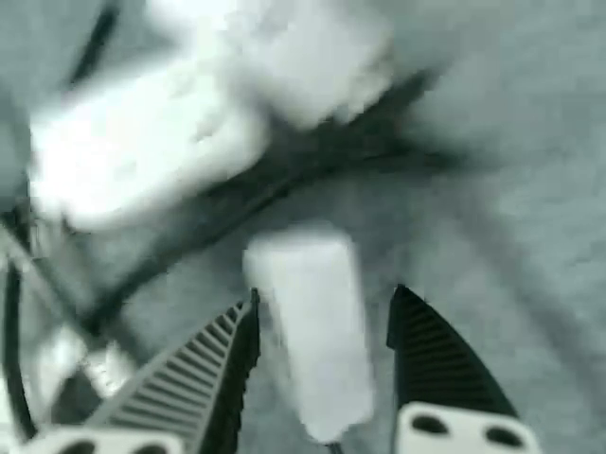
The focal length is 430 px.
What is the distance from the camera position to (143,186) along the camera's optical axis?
0.327 ft

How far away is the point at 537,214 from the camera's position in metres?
0.132

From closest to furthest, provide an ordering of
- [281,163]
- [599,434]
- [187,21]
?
[187,21]
[281,163]
[599,434]

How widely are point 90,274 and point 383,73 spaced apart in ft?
0.333

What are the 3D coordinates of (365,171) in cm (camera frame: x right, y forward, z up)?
(1.9, 12.6, 1.6)

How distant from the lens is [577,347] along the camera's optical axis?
0.141 meters

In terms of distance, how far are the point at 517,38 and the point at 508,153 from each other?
0.033 meters

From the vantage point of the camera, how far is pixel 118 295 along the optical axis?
125mm

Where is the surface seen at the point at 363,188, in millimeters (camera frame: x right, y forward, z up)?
(18, 127, 11)

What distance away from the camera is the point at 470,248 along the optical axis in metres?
0.132

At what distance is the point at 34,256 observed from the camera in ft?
0.399

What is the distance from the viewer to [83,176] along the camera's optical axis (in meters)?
0.099

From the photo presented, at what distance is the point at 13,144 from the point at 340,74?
0.090m

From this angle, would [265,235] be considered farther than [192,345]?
Yes

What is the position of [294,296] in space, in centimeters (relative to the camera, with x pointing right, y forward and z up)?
(-0.2, 11.0, -1.8)

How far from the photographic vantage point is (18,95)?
11.5 cm

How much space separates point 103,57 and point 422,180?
0.096m

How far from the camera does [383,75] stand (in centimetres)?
12.1

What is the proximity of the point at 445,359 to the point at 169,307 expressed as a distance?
0.259 feet

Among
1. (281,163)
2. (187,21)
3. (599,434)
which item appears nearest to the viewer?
(187,21)

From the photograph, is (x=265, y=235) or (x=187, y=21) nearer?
(x=187, y=21)

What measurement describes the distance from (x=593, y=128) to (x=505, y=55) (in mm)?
36

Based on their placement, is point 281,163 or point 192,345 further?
point 281,163
